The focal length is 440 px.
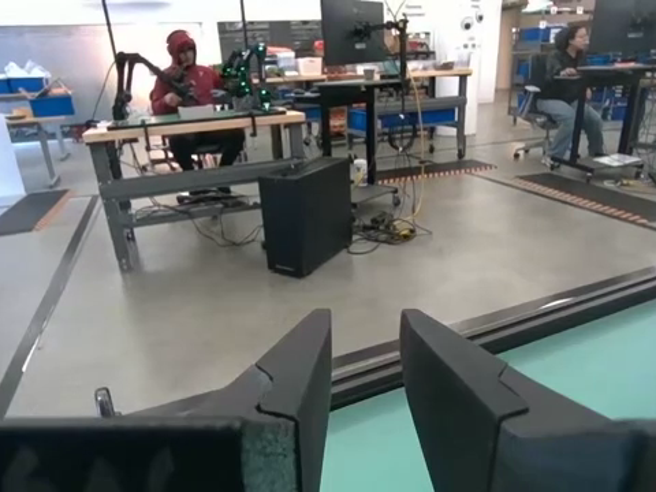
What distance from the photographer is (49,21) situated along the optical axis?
428.0 centimetres

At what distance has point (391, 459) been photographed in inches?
11.35

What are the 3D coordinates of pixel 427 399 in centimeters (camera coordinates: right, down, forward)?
(1.9, 3.0, 8.5)

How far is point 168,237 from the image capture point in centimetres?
324.2

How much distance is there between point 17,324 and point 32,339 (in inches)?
8.26

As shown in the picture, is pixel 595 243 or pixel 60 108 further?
pixel 60 108

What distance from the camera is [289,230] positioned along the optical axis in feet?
7.97

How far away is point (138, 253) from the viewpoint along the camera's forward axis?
2984 millimetres

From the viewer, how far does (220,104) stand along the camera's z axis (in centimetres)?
258.1

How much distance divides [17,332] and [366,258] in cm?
187.3

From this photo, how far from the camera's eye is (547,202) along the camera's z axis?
139.01 inches

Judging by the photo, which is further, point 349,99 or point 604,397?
point 349,99

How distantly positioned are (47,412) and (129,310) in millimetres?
722

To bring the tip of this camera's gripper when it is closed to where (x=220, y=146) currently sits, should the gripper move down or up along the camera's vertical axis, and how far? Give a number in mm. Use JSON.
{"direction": "up", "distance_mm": 675}

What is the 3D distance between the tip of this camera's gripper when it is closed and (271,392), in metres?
0.05

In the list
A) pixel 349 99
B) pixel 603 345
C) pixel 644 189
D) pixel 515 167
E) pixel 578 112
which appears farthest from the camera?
pixel 515 167

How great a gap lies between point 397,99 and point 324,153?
0.78m

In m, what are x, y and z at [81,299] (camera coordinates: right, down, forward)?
(-1.346, 0.295, 2.391)

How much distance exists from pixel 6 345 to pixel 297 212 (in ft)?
4.93

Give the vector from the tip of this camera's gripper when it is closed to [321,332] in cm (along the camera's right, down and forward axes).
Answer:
(-1.1, -0.2, -1.9)

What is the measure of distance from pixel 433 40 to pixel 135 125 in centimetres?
386.6

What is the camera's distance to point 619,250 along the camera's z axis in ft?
8.60

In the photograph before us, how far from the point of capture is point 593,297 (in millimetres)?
443

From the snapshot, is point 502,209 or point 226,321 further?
point 502,209

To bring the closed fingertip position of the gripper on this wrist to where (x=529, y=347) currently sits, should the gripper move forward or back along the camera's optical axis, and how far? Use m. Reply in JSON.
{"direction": "forward", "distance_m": 0.282}

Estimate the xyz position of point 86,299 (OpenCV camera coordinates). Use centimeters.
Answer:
(-131.4, 29.4, 238.8)

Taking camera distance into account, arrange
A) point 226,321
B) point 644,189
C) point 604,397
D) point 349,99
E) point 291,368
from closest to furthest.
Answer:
point 291,368
point 604,397
point 226,321
point 349,99
point 644,189
